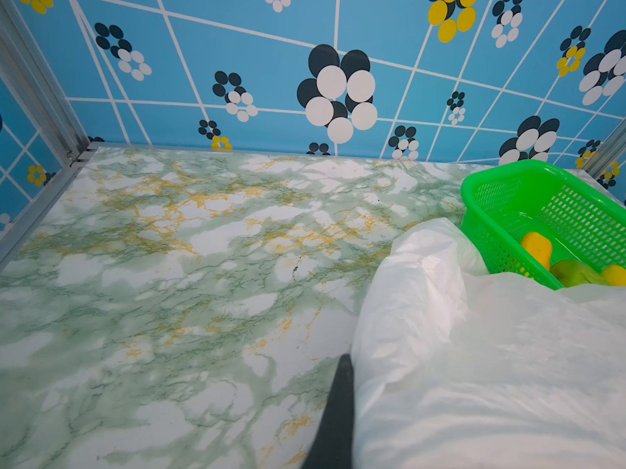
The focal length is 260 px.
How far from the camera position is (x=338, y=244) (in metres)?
0.397

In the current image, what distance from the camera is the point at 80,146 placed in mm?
515

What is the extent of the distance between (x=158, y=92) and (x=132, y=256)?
0.908 ft

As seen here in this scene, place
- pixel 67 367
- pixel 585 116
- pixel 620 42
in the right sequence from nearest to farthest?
pixel 67 367 < pixel 620 42 < pixel 585 116

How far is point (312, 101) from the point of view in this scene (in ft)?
1.614

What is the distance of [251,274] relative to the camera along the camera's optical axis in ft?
1.178

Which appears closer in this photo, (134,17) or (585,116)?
(134,17)

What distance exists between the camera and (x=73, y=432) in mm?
262

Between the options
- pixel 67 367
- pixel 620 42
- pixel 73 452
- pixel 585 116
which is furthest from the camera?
pixel 585 116

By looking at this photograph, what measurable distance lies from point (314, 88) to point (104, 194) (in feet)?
1.196

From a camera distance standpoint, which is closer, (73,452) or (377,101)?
(73,452)

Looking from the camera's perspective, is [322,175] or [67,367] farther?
[322,175]

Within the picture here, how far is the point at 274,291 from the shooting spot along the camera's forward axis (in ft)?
1.135

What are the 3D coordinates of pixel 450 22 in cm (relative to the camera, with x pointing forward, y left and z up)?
(40.1, -23.4, 34.1)

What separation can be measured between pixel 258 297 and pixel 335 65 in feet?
1.253

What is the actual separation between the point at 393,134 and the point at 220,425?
52.7cm

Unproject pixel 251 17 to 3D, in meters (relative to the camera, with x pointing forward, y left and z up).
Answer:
(0.401, 0.093, 0.312)

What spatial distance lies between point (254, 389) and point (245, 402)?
1.1 centimetres

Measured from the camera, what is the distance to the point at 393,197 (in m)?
0.470

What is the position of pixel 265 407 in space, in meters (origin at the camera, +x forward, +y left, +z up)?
(0.271, 0.042, -0.154)

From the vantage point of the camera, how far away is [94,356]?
298 millimetres

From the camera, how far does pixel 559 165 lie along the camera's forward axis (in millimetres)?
618

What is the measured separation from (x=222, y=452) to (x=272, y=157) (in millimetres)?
413
